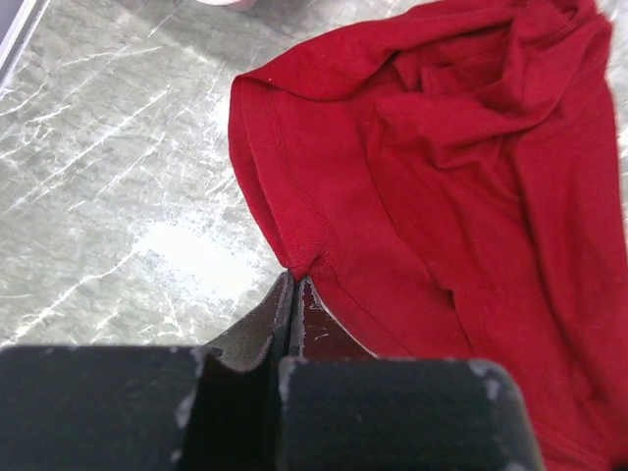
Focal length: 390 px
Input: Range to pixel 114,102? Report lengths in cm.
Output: 35.8cm.
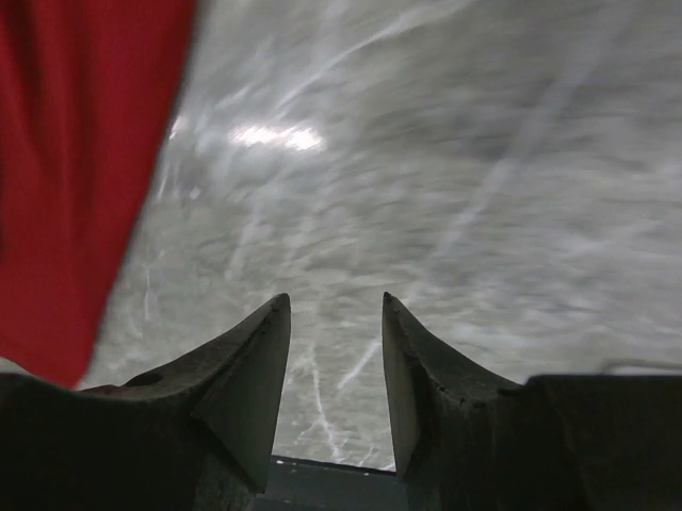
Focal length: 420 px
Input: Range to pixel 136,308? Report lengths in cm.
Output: 29.1cm.
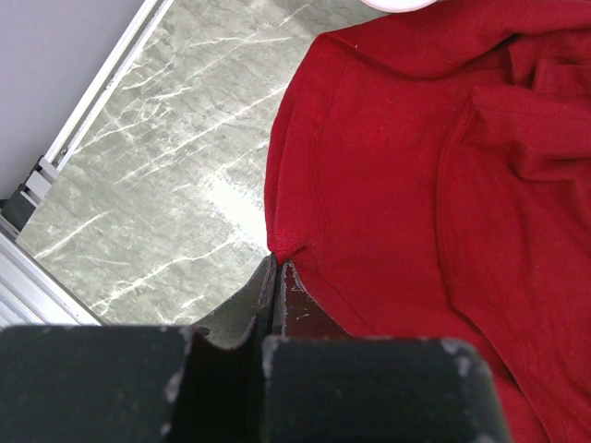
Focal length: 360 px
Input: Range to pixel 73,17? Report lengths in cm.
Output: 31.3cm.
